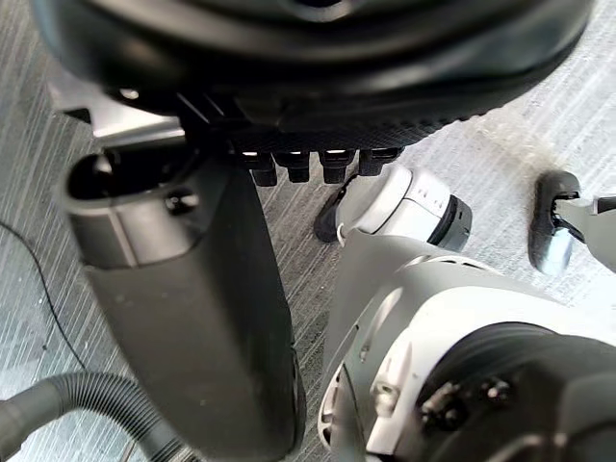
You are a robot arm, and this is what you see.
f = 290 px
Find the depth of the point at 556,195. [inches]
roughly 19.7 inches
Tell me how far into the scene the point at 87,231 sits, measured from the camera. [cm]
roughly 4.5 centimetres
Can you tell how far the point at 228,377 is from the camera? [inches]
roughly 2.5 inches
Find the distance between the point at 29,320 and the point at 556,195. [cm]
roughly 130.9 centimetres
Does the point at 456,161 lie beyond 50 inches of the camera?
no
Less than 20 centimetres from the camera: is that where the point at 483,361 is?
yes
